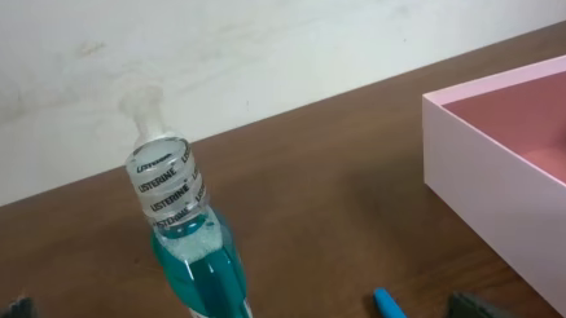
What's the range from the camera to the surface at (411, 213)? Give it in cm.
38.6
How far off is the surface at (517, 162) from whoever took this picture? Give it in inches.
10.8
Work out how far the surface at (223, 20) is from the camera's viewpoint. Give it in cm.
56.9
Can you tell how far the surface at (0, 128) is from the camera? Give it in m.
0.533
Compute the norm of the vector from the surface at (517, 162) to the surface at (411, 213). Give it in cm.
12.5
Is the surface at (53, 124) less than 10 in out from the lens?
no
